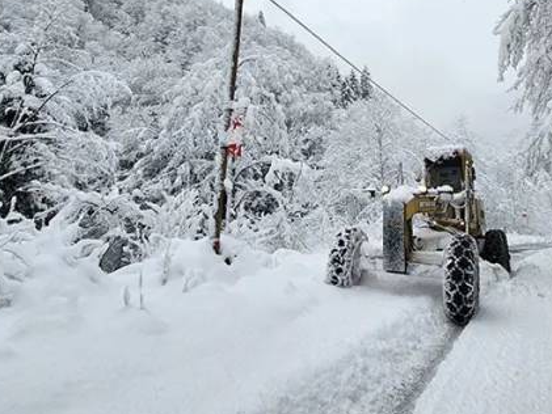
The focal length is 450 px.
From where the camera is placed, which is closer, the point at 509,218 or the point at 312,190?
the point at 312,190

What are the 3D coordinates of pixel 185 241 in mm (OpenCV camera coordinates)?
(-982, 389, 5195)

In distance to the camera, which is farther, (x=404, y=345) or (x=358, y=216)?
(x=358, y=216)

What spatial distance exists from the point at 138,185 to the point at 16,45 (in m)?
6.69

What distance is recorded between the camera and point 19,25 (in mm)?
11254

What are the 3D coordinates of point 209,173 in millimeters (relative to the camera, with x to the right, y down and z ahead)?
(-2085, -1078, 14948)

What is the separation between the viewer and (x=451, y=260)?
453 cm

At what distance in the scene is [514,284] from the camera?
6.79 meters

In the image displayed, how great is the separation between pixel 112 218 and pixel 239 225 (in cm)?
292

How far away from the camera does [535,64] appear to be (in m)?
7.48

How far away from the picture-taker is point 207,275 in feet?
15.6

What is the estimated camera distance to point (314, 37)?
24.6 feet

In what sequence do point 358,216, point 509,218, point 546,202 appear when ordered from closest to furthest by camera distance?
point 358,216, point 509,218, point 546,202

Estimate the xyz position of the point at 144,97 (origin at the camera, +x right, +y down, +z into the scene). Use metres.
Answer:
(-6.66, -5.69, 24.57)

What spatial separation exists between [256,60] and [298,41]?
65.1m

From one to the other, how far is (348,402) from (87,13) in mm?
55075

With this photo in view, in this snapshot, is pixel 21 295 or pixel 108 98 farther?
pixel 108 98

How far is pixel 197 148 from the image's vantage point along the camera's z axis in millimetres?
14646

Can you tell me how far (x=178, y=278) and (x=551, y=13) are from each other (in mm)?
7162

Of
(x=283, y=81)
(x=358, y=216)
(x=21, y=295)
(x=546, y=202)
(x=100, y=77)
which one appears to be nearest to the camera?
(x=21, y=295)

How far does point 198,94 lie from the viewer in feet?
49.4

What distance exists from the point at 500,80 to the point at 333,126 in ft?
71.7

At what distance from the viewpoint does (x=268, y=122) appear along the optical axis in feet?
43.7
